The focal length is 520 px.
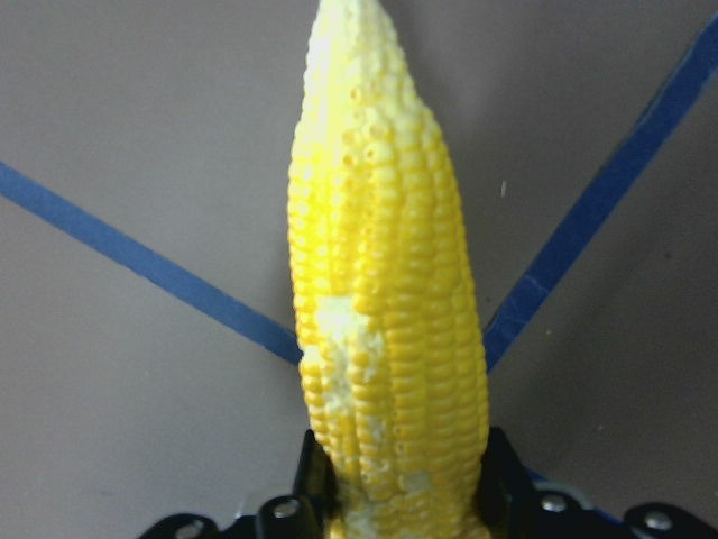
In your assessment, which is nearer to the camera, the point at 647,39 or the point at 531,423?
the point at 647,39

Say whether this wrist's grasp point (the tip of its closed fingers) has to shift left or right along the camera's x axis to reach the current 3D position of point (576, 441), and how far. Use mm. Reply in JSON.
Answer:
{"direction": "right", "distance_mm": 56}

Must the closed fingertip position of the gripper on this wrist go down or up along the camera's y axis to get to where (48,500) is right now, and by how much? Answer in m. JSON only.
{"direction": "down", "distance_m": 0.030}

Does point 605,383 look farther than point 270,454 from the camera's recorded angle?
No

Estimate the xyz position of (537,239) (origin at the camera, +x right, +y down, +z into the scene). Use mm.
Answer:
(51, -9, 151)

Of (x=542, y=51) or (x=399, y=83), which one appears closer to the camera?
(x=399, y=83)

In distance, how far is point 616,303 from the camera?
153 millimetres

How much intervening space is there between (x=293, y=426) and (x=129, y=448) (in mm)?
62

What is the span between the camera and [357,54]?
11.2 cm

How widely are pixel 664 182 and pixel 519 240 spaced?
4.1 cm

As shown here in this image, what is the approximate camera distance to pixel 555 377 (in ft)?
0.530

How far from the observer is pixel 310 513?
108 millimetres

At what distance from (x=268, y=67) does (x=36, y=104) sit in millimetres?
73

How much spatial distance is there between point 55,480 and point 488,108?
20.0 cm

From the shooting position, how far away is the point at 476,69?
0.461 feet

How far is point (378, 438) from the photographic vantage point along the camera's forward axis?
12.1 centimetres

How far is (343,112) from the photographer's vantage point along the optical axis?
0.112 metres

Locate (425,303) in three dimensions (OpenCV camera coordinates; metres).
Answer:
(0.014, 0.007, 0.117)

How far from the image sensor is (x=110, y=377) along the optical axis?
0.180 metres

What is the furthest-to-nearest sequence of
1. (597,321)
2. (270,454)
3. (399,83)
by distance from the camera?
(270,454) > (597,321) > (399,83)

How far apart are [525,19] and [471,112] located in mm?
27

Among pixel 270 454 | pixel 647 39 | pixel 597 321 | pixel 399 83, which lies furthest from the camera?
pixel 270 454

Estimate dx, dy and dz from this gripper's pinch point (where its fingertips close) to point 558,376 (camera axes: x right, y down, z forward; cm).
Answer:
(4.8, -2.5, 0.1)

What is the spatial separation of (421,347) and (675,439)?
10.2 centimetres

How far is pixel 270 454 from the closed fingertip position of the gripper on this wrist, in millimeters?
49

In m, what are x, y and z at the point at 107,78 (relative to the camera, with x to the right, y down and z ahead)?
(-0.074, -0.057, 0.152)

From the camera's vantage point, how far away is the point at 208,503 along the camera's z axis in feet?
0.622
